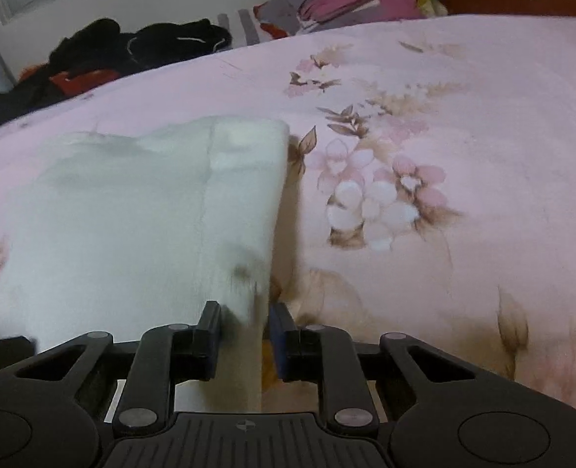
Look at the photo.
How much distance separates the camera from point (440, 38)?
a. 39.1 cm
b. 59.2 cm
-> a
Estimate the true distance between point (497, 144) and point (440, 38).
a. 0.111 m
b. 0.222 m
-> b
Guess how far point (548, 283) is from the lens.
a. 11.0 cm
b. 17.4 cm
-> b
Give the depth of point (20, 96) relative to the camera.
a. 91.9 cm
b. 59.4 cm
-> a
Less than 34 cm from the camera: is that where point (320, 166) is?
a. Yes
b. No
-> a
